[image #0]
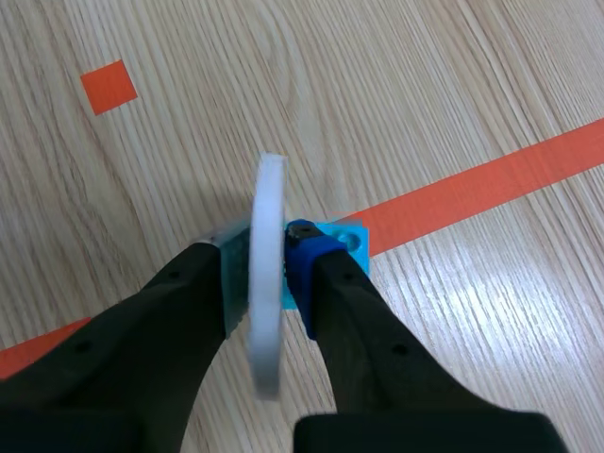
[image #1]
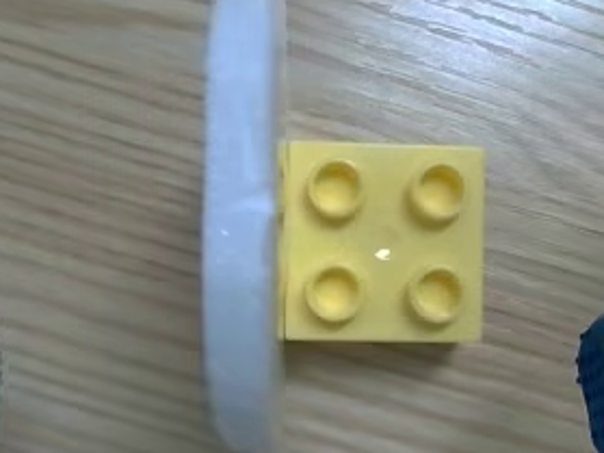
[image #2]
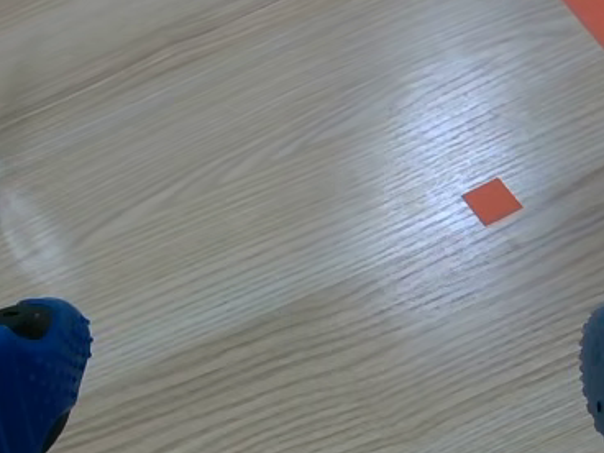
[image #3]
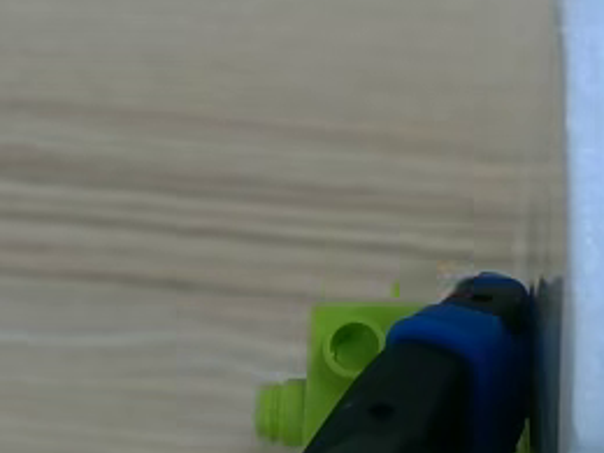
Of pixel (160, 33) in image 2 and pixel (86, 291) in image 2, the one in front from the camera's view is pixel (86, 291) in image 2.
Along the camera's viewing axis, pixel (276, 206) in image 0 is 10cm out.
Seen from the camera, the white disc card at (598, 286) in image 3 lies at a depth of 8cm.
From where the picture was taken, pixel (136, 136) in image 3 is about 21cm away.
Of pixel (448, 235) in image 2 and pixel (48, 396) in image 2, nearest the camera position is pixel (48, 396) in image 2.
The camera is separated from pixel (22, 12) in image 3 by 23cm.
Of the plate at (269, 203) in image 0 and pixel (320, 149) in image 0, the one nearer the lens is the plate at (269, 203) in image 0.
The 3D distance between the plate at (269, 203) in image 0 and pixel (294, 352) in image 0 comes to 9cm.
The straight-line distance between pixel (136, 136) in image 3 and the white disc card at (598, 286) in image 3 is 15cm.
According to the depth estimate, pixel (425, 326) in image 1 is 14cm from the camera.
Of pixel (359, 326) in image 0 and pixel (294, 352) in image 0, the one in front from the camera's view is pixel (359, 326) in image 0.
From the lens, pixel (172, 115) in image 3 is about 21cm away.
